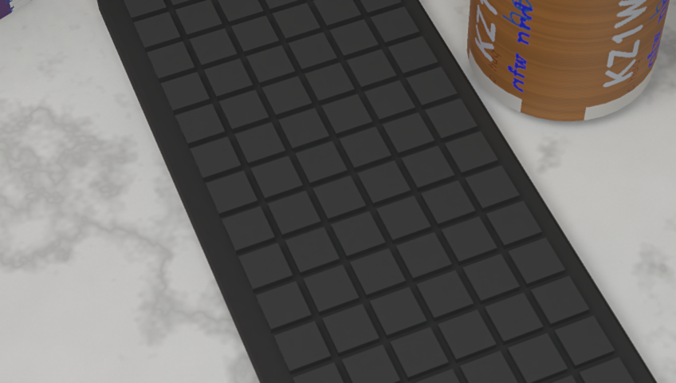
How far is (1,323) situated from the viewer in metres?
0.551

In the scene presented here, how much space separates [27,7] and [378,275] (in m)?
0.224

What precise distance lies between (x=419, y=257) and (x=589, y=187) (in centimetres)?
8.5

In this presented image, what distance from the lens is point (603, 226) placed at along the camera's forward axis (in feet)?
1.877

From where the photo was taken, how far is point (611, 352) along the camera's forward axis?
518 millimetres

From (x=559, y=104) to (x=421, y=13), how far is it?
0.077 meters

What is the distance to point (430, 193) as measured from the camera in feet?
1.845

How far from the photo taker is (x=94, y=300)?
0.556 metres

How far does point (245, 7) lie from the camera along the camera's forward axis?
2.051 feet

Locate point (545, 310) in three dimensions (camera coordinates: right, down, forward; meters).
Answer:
(0.076, 0.044, 0.529)

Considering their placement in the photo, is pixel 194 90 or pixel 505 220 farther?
pixel 194 90

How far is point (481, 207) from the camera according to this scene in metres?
0.559

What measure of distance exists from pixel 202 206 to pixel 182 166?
0.072ft

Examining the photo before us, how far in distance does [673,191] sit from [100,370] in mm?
238

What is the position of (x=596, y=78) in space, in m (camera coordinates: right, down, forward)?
(0.104, -0.045, 0.577)

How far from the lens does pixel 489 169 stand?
573 millimetres

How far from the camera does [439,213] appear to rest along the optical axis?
1.826ft

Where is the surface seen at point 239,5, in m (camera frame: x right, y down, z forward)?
(-0.043, -0.081, 0.626)

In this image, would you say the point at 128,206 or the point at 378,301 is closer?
the point at 378,301

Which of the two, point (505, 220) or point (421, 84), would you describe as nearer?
point (505, 220)

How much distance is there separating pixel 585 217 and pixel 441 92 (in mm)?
78
